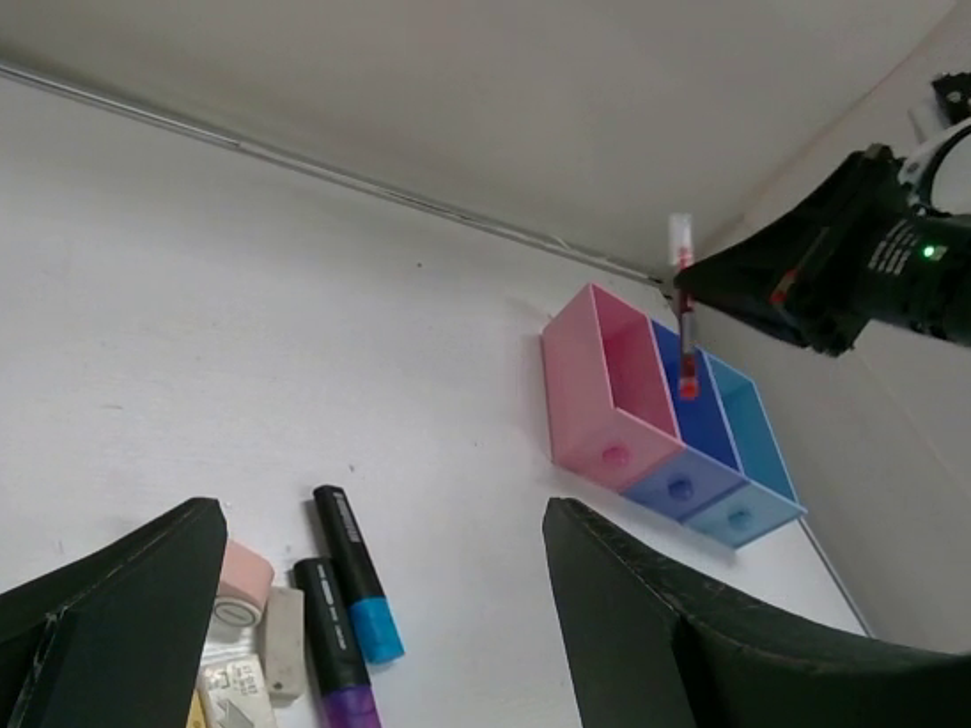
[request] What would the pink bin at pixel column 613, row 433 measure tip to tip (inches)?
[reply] Somewhere around 7.0 in.
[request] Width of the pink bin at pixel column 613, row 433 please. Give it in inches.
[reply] I'd estimate 4.0 in.
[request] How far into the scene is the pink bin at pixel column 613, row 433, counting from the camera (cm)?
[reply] Maybe 53.1 cm.
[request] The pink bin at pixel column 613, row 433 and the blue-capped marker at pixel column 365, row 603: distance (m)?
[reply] I'd say 0.259 m.
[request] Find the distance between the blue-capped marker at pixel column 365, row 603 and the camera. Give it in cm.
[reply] Depth: 36.9 cm.
